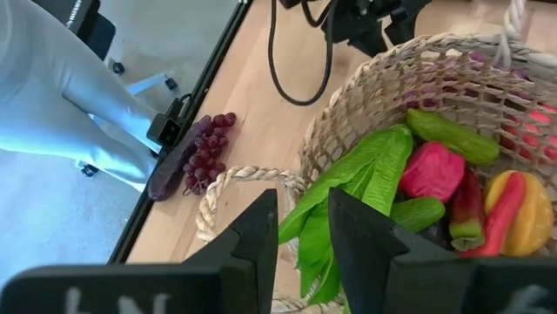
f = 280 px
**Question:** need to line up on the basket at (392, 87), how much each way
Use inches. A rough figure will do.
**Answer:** Just 5 in to the right and 1 in up.

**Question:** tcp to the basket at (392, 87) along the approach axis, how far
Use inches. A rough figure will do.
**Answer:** Roughly 9 in ahead of the tips.

